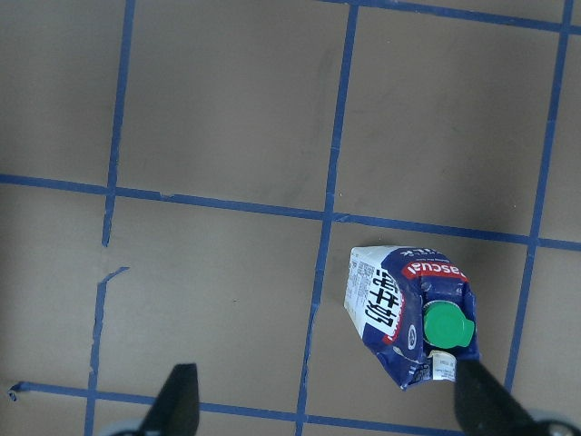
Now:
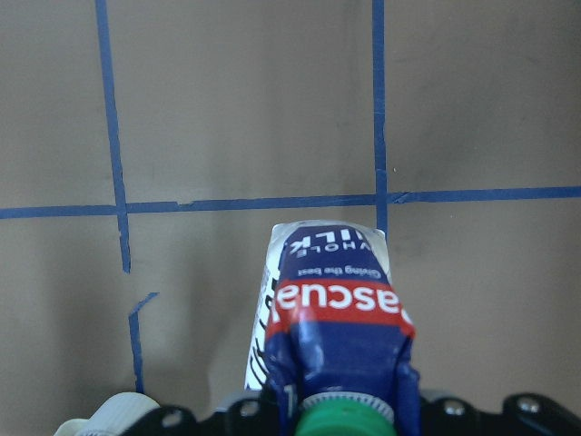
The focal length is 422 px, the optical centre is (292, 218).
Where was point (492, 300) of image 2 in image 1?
hidden
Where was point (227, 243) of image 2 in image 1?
[196, 234]
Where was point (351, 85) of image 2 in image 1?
[316, 124]
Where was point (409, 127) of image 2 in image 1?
[357, 163]
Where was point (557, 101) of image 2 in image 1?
[469, 162]
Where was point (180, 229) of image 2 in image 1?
[158, 215]
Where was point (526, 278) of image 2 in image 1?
hidden
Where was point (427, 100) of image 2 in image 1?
[372, 145]
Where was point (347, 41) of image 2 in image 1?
[318, 90]
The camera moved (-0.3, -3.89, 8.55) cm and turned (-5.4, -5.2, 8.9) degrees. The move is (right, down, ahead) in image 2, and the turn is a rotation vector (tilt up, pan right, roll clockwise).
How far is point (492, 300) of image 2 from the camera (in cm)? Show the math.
Match in image 1: hidden, so can't triangulate
Estimated depth ≈ 39.9 cm
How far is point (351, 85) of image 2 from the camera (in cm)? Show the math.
Match in image 1: (316, 124)
Lens distortion: small
Without the rotation = (316, 124) rotated by (5.4, 5.2, -8.9) degrees = (337, 75)
Disparity in x = 337 - 351 = -14 px
Pixels from centre = 337 - 292 = 45 px
Depth = (focal length × move right - pixels from centre × move ahead) / disparity = (422 × (-0.3) - 45 × 8.55) / (-14) = (-126.6 - 384.75) / (-14) = -511.35 / (-14) = 36.5 cm
